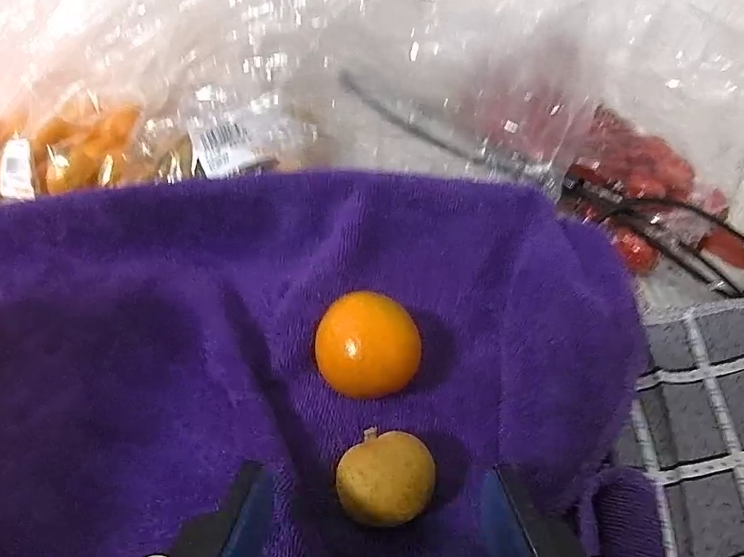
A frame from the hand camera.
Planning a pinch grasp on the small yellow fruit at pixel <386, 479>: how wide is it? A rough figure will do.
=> 3 centimetres.
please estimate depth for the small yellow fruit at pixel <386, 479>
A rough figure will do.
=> 13 centimetres.
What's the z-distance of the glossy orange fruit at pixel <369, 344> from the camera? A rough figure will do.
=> 15 centimetres.
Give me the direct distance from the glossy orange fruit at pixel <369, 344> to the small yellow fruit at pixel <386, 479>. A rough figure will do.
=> 4 centimetres.
